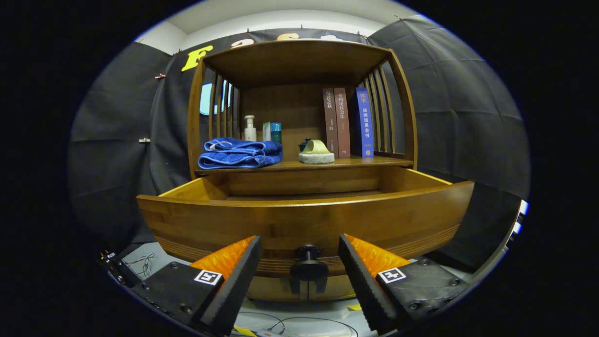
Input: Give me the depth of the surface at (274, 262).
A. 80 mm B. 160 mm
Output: B.
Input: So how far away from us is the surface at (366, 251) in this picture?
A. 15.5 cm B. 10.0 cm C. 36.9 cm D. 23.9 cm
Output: B.
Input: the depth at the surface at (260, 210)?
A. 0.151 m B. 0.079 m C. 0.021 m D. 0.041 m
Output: A.
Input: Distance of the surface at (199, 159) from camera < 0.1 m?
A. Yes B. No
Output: B.
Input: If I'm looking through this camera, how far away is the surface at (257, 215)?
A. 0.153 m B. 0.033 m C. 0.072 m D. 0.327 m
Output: A.
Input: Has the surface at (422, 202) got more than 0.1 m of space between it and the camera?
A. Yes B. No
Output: A.
